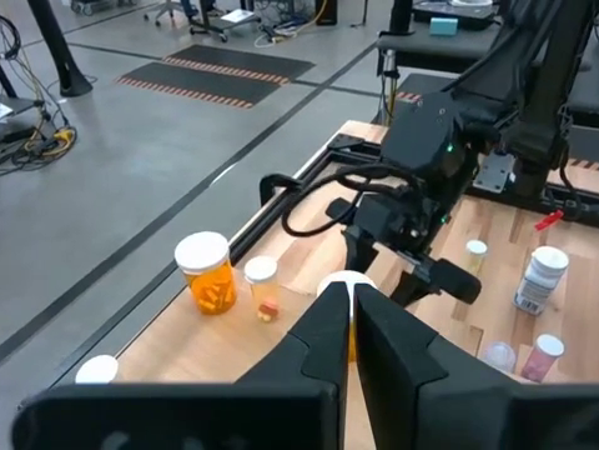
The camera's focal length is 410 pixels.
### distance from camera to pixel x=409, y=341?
7.0 centimetres.

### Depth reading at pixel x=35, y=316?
168.6 centimetres.

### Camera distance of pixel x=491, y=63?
40.1 centimetres.

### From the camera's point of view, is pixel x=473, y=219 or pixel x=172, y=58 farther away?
Pixel x=172, y=58.

